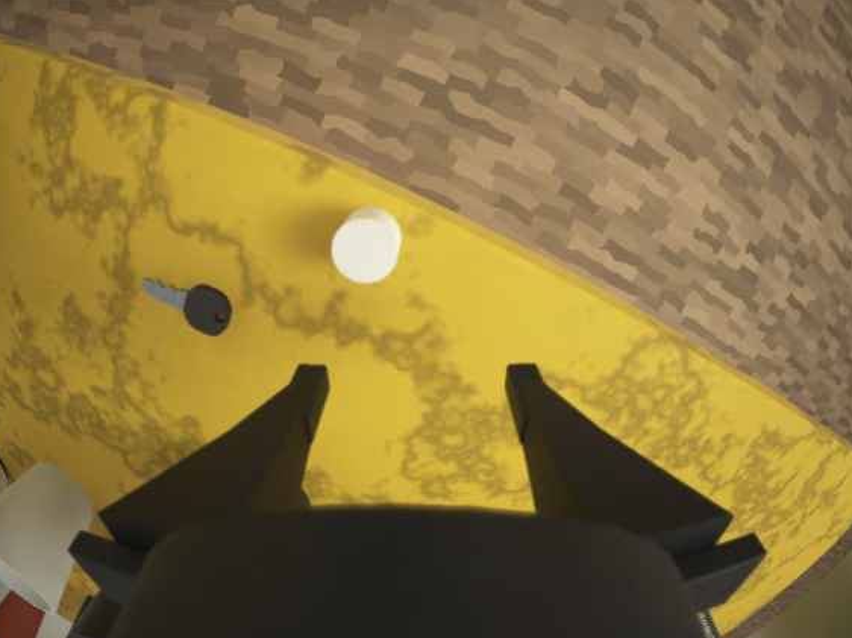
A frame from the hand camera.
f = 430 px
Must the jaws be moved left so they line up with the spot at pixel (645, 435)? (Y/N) N
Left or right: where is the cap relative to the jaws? left
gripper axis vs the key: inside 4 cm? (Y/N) N
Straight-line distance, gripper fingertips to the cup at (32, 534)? approx. 25.1 cm
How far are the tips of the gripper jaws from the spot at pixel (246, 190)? approx. 8.2 cm
